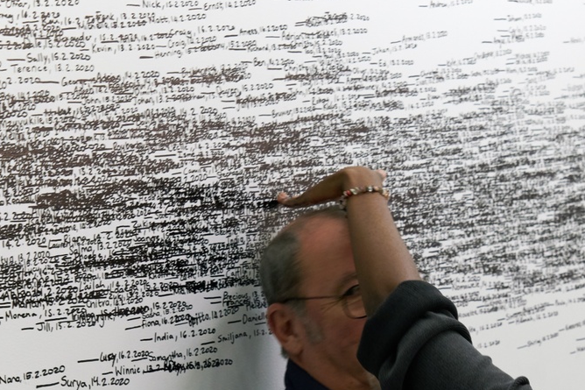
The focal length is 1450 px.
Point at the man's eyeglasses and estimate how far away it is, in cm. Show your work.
Position in the image: (344, 301)
Edge pixels: (281, 300), (365, 307)
Size in pixels = √((365 − 281)² + (307 − 300)²) = 84 px
Real size ≈ 13.0 cm
Depth = focal length × real size / size in pixels = 1450 × 13.0 / 84 = 224.4 cm
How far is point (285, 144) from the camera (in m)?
2.291
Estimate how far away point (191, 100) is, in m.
2.167
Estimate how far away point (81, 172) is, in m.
2.054
